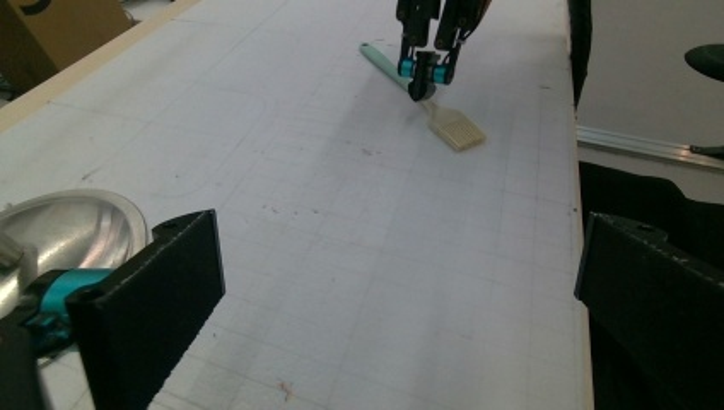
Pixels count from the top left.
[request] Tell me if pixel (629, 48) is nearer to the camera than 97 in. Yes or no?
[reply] Yes
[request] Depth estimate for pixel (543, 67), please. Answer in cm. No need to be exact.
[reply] I'd say 39 cm.
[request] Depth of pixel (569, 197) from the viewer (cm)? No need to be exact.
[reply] It's 27 cm away.
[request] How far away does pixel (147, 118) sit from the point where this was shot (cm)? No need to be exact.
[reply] 35 cm, roughly.
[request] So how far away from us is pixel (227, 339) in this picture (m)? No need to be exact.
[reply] The depth is 0.21 m.
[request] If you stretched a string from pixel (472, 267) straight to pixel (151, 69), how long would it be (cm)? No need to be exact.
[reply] About 40 cm apart.
